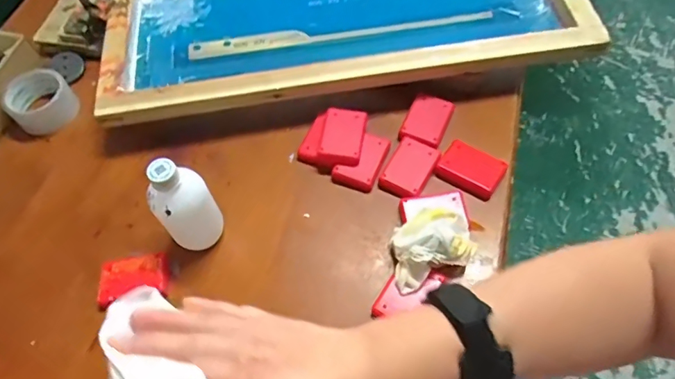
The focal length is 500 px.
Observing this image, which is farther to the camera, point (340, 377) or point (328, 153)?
point (328, 153)

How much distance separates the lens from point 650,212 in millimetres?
1413

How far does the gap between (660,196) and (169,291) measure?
1.421 meters

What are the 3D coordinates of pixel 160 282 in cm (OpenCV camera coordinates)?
(-21.2, 11.1, 59.6)

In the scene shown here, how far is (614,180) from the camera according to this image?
1.463m

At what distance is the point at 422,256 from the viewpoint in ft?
1.816

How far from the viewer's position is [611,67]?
5.445ft

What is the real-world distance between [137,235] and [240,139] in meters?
0.190

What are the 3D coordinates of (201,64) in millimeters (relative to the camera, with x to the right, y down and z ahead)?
(-198, -183, 727)

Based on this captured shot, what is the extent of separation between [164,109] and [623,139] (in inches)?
55.05

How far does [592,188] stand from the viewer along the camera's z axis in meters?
1.445

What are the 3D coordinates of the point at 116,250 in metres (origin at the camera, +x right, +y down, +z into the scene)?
(-0.286, 0.079, 0.646)

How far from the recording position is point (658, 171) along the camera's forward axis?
148.8cm

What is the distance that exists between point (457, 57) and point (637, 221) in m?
1.020

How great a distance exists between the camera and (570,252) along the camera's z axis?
32.7 cm

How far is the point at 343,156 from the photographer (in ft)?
2.116

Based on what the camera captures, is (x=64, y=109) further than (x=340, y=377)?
Yes

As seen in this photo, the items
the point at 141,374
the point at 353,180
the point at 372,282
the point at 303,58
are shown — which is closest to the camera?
the point at 141,374

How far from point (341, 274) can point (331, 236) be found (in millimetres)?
50

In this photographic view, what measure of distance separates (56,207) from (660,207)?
1501 millimetres

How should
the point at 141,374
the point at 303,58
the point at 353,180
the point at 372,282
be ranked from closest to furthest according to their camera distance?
the point at 141,374
the point at 372,282
the point at 353,180
the point at 303,58

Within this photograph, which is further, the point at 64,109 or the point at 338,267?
the point at 64,109

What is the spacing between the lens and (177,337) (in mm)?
293
